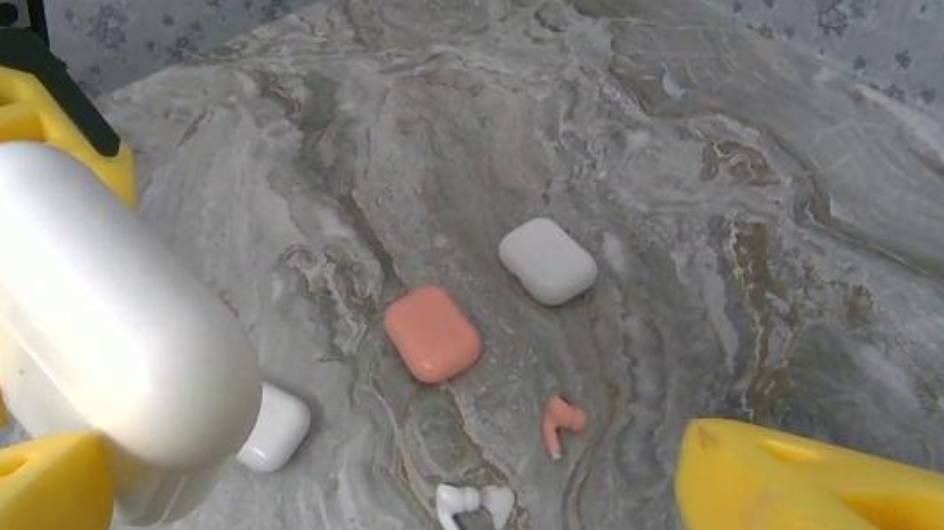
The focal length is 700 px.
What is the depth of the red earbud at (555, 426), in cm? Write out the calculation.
Physical span ≈ 2.3 cm
Edge pixels: (545, 439), (572, 406)
Span in the image = √((572 - 545)² + (439 - 406)²) = 43 px
Depth = focal length × physical span / span in the image = 700 × 2.3 / 43 = 37.4 cm
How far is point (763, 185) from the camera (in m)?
0.467
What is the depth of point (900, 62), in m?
0.511
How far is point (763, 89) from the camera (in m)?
0.531
